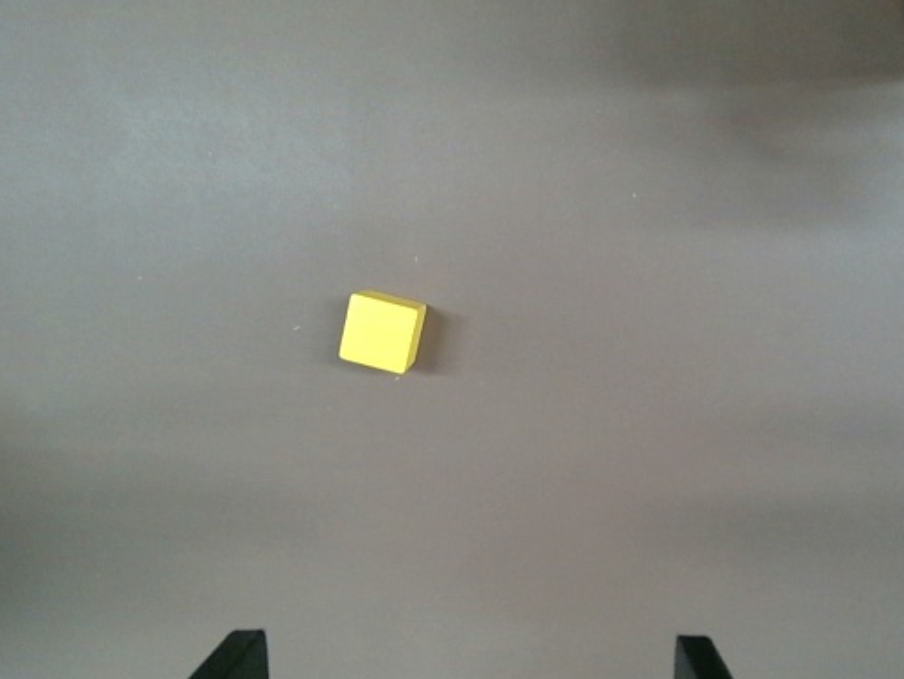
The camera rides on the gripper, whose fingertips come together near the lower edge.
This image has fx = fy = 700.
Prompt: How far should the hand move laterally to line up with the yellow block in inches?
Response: 3.5 in left

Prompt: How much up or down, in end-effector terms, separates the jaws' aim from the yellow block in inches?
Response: 2.9 in up

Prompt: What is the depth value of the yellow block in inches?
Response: 19.7 in

